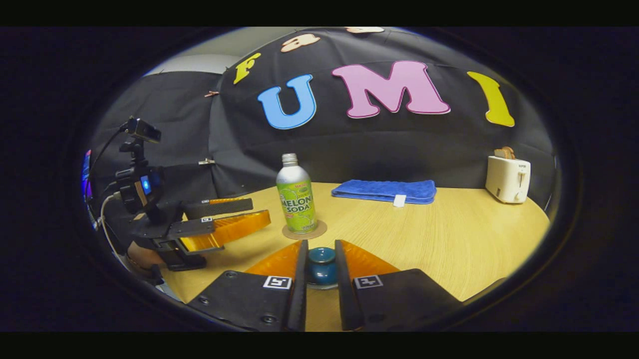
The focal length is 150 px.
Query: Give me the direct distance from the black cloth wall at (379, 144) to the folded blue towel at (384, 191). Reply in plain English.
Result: ~0.187 m
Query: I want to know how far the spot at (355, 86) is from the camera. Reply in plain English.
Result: Around 0.374 m.
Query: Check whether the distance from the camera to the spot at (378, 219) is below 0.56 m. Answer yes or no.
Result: yes
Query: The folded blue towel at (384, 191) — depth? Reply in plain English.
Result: Roughly 0.449 m.
